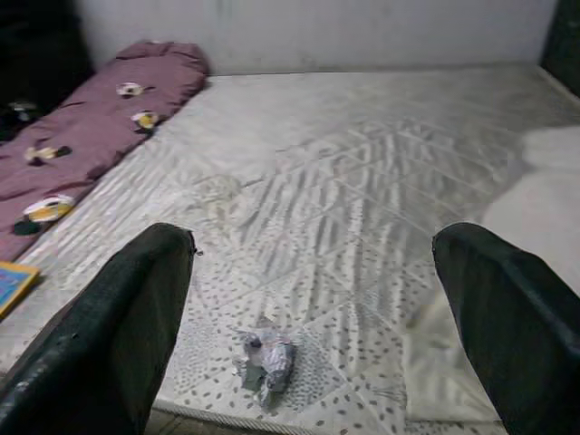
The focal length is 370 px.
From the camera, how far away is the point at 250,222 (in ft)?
2.39

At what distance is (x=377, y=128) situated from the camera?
100.2 cm

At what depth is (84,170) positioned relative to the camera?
3.040ft

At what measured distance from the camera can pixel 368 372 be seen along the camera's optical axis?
46.0cm

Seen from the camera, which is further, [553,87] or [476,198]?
[553,87]

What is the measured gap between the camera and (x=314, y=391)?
17.61 inches

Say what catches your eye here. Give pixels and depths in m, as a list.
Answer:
- small crumpled wrapper (265,356): 0.465 m

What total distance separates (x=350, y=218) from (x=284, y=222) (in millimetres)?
127

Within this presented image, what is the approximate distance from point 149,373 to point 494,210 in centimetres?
54.3

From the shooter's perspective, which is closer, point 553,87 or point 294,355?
point 294,355

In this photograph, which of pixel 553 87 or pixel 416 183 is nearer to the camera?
pixel 416 183

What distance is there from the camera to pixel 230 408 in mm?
445

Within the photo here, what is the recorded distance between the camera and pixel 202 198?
81.7 centimetres

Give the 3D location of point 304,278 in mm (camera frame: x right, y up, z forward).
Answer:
(22, -102, 595)

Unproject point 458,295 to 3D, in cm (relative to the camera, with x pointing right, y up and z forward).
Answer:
(4.2, -2.0, 9.2)

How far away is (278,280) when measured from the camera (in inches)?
23.52

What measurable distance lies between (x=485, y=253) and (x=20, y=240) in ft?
2.92

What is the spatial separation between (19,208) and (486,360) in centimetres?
97.9
